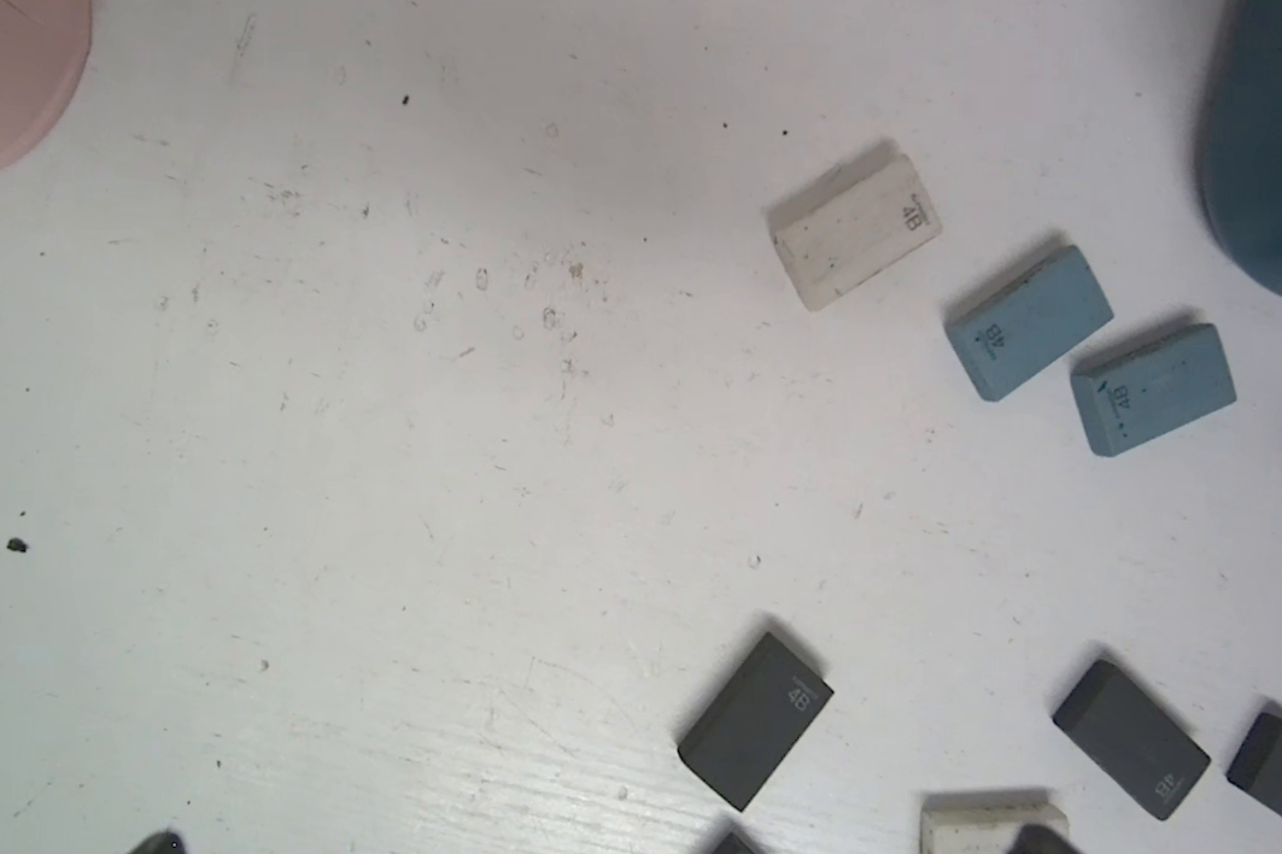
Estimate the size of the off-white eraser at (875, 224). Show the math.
Physical span: about 4.6 cm
Opposite edges: (787, 268), (927, 199)
Apparent span = sqrt((927 - 787)^2 + (268 - 199)^2) = 156 px
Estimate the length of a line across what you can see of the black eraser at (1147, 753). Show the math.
Physical span: about 4.7 cm
Opposite edges: (1077, 685), (1187, 792)
Apparent span = sqrt((1187 - 1077)^2 + (792 - 685)^2) = 153 px
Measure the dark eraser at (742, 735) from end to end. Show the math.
Physical span: about 4.3 cm
Opposite edges: (706, 783), (800, 661)
Apparent span = sqrt((800 - 706)^2 + (783 - 661)^2) = 154 px
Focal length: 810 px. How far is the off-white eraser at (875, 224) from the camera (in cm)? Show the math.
Depth = focal length * physical span / apparent span = 810 * 4.6 / 156 = 23.9 cm
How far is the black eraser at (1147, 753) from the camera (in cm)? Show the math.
Depth = focal length * physical span / apparent span = 810 * 4.7 / 153 = 24.9 cm
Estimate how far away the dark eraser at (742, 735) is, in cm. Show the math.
Depth = focal length * physical span / apparent span = 810 * 4.3 / 154 = 22.6 cm
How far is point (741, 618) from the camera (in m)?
0.248
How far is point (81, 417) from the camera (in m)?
0.225
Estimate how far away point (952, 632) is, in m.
0.255
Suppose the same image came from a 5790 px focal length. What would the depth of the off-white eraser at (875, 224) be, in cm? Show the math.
Depth = focal length * physical span / apparent span = 5790 * 4.6 / 156 = 170.7 cm
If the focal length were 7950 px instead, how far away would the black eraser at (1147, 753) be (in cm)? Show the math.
Depth = focal length * physical span / apparent span = 7950 * 4.7 / 153 = 244.2 cm
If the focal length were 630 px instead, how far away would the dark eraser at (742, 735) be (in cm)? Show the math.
Depth = focal length * physical span / apparent span = 630 * 4.3 / 154 = 17.6 cm
